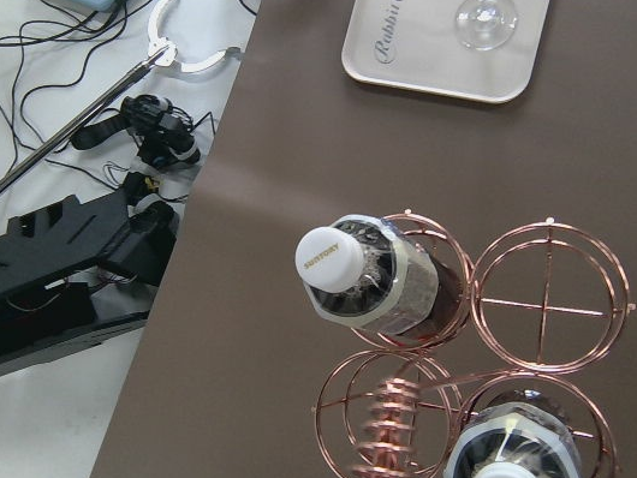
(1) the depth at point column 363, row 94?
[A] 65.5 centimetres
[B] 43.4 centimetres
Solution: [A]
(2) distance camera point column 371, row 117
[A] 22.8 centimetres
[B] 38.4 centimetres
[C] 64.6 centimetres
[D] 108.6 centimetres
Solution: [C]
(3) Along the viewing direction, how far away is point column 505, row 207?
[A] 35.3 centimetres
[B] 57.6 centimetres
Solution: [B]
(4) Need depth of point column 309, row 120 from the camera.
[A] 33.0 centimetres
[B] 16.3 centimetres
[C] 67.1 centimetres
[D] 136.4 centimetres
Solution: [C]
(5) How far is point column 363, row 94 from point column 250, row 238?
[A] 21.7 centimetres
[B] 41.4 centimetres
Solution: [A]
